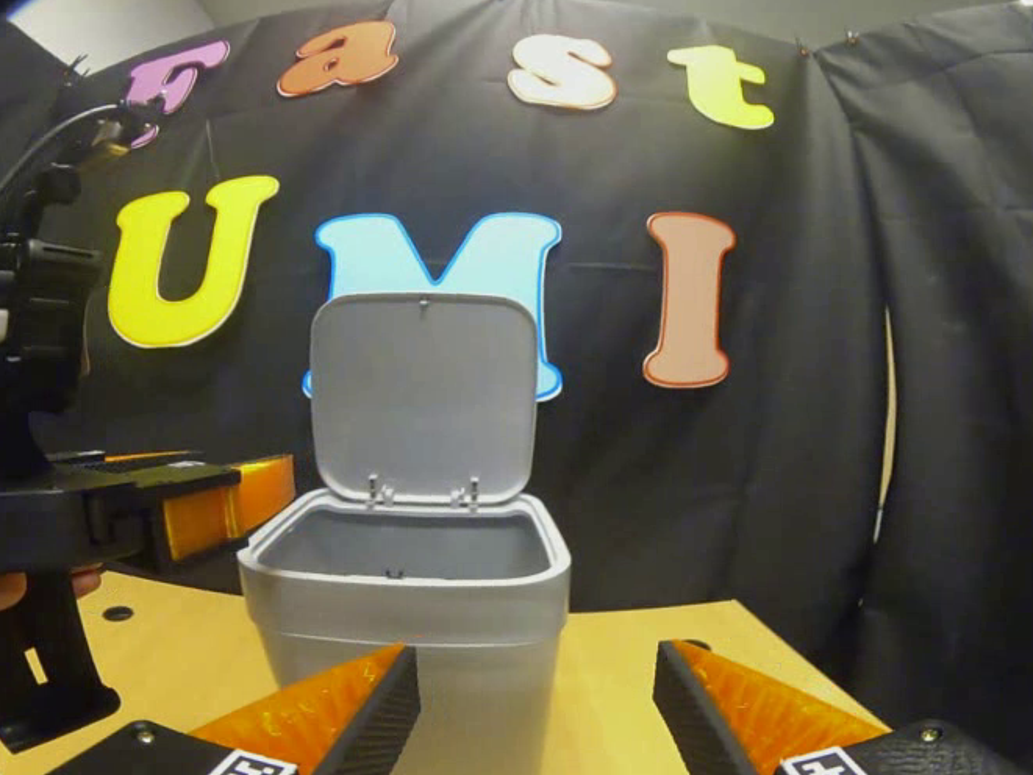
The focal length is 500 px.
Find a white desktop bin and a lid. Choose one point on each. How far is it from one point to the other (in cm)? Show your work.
White desktop bin: pixel (410, 555), depth ≈ 45.2 cm
Lid: pixel (424, 357), depth ≈ 39.8 cm
Difference across the image ≈ 20.5 cm
Depth difference = 45.2 − 39.8 = 5.4 cm
Total distance = √(difference across the image² + depth difference²) = √(20.5² + 5.4²) = 21.2 cm
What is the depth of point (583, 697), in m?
0.48
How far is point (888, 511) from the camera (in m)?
0.66
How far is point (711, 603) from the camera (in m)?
0.78
